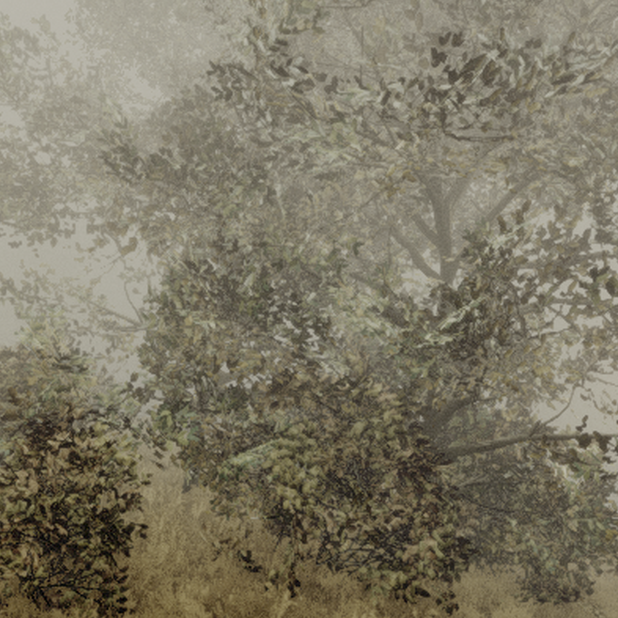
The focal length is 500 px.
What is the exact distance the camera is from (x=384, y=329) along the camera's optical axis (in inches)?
245

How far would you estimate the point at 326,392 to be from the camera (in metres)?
7.48

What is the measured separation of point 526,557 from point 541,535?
513 millimetres

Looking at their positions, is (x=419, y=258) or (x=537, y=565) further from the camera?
(x=537, y=565)

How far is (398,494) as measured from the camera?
731 centimetres

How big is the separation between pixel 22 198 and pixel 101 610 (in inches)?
336

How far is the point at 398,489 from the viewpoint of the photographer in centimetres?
781

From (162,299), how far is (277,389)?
2.06 m

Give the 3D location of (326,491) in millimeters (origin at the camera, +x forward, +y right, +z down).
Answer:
(7992, 227, 2913)

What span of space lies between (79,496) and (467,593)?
22.2 ft

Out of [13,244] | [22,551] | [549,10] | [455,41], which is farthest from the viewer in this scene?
[13,244]

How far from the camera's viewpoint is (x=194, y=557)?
780 centimetres

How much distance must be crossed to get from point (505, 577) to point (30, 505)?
27.2ft

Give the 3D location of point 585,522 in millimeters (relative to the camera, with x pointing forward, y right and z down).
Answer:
(8629, 4362, 3463)

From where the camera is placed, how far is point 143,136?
11.8 m

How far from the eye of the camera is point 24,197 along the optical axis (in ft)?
33.2

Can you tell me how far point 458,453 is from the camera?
26.1 ft

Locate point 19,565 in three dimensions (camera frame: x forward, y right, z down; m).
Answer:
(4.51, -2.85, 2.52)

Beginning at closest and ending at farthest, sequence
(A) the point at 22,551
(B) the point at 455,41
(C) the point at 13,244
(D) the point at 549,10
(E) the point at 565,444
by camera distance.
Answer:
(B) the point at 455,41, (A) the point at 22,551, (D) the point at 549,10, (E) the point at 565,444, (C) the point at 13,244

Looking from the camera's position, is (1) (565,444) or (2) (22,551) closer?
(2) (22,551)

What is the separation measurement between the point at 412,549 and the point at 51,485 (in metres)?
4.65

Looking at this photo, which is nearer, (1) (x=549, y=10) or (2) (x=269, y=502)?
(2) (x=269, y=502)
